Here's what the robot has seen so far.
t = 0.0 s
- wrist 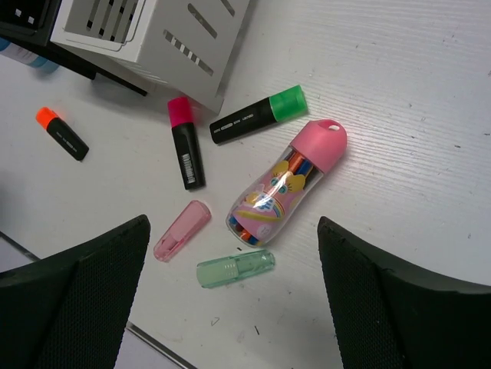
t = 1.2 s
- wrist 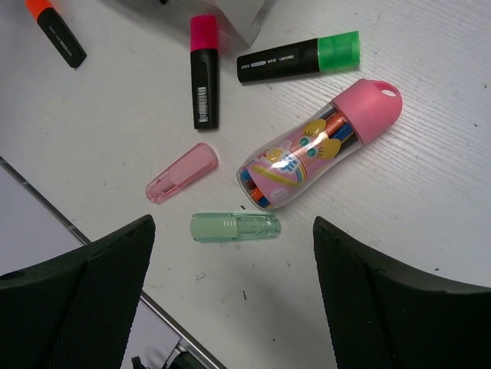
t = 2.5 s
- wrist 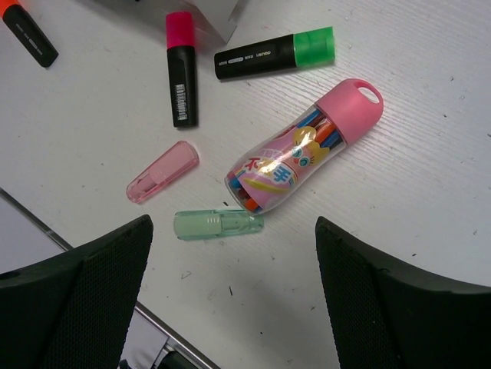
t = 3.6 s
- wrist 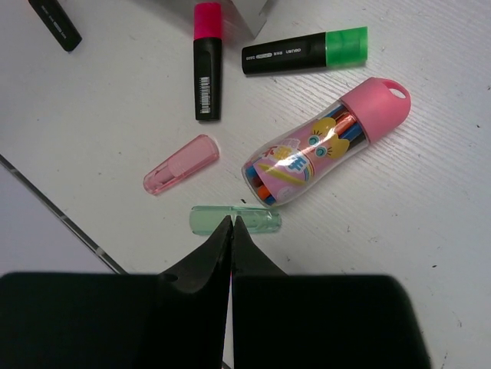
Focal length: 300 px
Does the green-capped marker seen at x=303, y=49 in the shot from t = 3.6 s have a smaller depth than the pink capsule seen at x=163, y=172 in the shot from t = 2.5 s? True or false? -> true
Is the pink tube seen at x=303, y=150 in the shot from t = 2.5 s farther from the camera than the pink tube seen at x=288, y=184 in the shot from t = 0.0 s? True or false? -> false
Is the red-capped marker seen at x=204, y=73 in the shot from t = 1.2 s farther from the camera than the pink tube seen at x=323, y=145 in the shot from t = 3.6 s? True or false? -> true
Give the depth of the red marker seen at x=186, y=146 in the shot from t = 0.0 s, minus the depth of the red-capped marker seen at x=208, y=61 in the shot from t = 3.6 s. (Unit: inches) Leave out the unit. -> 2.4
